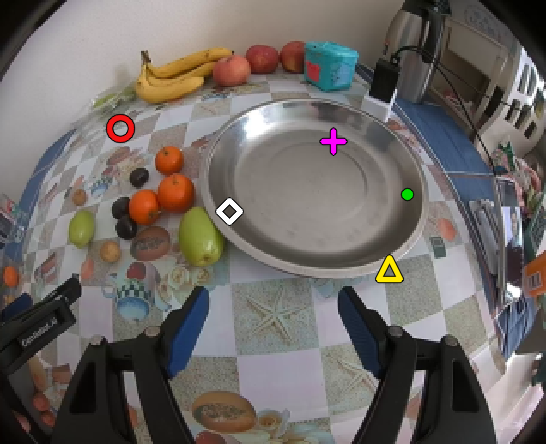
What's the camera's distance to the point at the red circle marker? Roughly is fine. about 30 cm
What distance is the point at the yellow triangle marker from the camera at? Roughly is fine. about 17 cm
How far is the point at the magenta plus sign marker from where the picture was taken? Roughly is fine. about 24 cm
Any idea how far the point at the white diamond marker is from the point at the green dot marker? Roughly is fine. about 18 cm
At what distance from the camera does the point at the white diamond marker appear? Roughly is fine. about 18 cm
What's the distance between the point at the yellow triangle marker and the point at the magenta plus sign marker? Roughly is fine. about 17 cm
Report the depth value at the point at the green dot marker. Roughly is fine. about 19 cm
